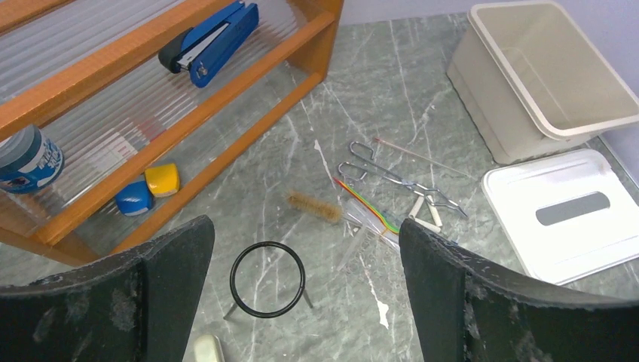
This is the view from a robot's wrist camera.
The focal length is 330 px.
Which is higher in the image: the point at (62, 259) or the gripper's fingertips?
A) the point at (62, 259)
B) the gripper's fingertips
B
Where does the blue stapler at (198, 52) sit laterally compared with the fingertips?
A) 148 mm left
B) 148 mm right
A
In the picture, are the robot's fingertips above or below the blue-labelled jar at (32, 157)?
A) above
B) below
B
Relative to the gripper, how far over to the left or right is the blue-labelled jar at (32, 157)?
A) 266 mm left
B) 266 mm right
A
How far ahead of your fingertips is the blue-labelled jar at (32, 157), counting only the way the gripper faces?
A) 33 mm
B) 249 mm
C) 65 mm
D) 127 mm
D
